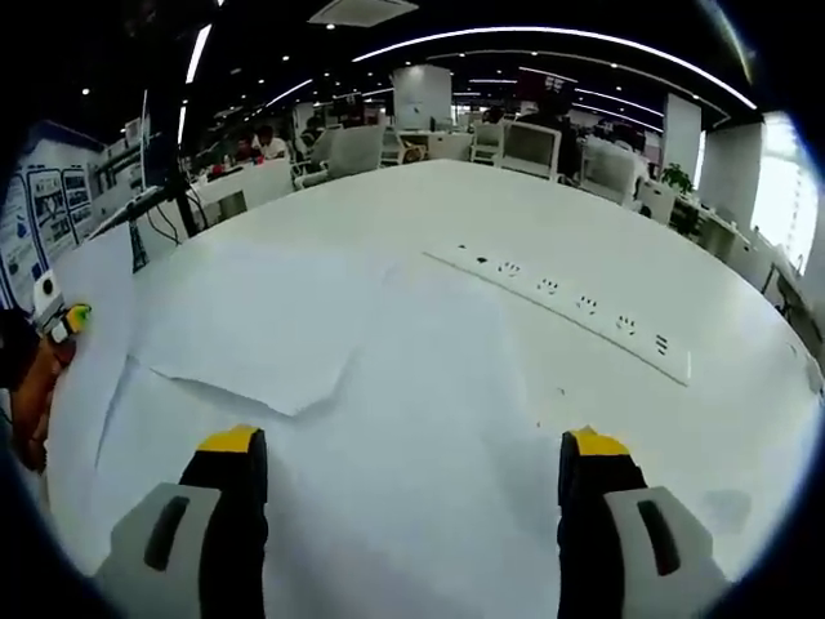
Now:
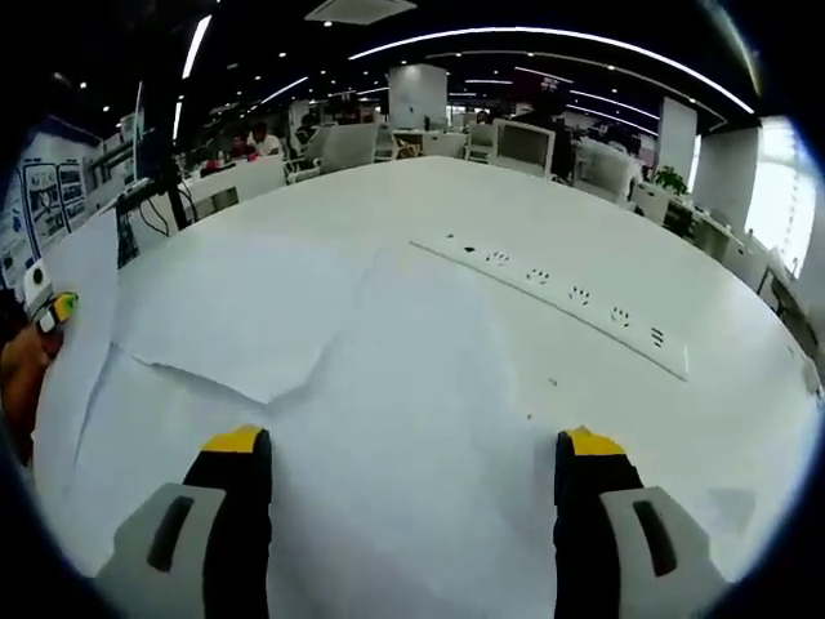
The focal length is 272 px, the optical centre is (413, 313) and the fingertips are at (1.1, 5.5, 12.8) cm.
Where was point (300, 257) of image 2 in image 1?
[315, 269]
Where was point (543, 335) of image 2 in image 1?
[552, 346]
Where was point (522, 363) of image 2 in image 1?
[532, 373]
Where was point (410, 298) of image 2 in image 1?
[425, 310]
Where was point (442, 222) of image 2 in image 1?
[453, 230]
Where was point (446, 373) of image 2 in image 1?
[460, 384]
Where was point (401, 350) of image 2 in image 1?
[417, 362]
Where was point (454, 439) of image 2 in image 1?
[467, 447]
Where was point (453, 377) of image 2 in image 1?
[466, 388]
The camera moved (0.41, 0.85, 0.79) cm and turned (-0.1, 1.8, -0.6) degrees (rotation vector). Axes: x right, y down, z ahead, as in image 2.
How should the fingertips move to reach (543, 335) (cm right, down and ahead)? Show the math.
Same point in image 1: (552, 346)
Lens distortion: too large to triangulate
Depth by eye ≈ 16.7 cm
Right of the camera ≈ 8.7 cm
Down from the camera ≈ 1.5 cm
Offset = (right, down, depth) − fingertips = (8.7, 1.5, 16.7) − (1.1, 5.5, 12.8) = (7.6, -4.0, 3.9) cm
Between the fingers? no
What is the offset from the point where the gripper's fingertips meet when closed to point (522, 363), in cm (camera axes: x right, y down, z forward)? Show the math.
Same point in image 1: (532, 373)
Lens distortion: too large to triangulate
Depth by eye ≈ 15.0 cm
Right of the camera ≈ 6.5 cm
Down from the camera ≈ 2.9 cm
Offset = (right, down, depth) − fingertips = (6.5, 2.9, 15.0) − (1.1, 5.5, 12.8) = (5.4, -2.6, 2.2) cm
Between the fingers? no
